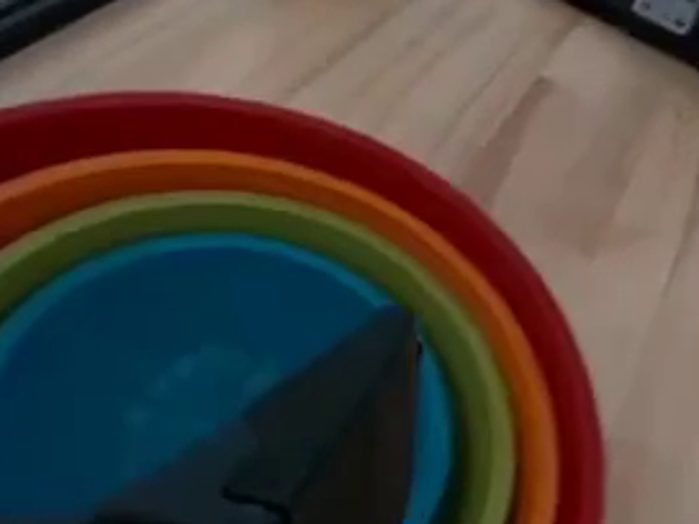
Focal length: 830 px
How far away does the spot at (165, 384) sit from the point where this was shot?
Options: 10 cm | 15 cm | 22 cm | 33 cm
33 cm
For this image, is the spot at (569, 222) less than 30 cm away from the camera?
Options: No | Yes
No
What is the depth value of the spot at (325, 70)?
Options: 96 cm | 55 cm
55 cm
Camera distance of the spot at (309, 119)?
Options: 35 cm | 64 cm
35 cm
